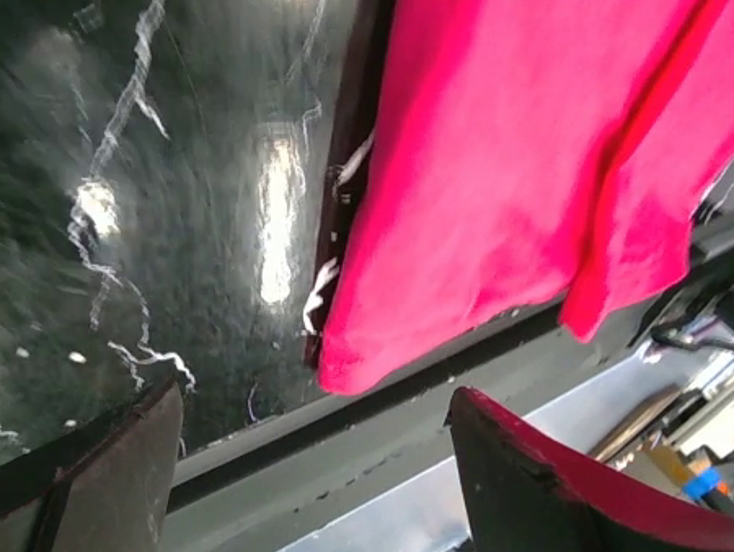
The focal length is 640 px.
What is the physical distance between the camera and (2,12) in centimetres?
9.7

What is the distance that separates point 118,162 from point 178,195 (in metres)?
0.018

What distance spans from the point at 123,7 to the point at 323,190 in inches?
2.94

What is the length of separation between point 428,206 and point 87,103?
0.097m

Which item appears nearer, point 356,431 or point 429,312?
point 429,312

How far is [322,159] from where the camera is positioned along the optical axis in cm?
16.3

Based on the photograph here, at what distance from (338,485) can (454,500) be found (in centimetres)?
25.0

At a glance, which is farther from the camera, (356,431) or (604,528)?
(356,431)

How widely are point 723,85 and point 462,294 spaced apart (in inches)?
5.15

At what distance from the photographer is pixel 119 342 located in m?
0.168

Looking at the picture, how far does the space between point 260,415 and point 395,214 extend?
0.110m

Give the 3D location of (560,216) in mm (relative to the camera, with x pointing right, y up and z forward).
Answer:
(71, 22, 242)

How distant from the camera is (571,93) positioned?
0.641 feet

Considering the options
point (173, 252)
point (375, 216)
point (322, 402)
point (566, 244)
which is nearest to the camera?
point (173, 252)

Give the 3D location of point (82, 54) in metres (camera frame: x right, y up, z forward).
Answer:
(-0.050, 0.039, 0.109)

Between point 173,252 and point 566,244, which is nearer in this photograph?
point 173,252

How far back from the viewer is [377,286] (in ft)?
0.649

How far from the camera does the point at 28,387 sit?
15.9 centimetres

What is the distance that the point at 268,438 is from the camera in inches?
10.56

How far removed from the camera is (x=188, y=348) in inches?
7.37

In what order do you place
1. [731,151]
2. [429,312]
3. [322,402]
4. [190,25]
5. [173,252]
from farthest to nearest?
[731,151], [322,402], [429,312], [173,252], [190,25]

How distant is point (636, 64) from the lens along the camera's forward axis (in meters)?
0.204

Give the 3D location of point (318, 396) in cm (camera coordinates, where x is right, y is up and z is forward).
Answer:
(-2.0, -5.0, 26.2)
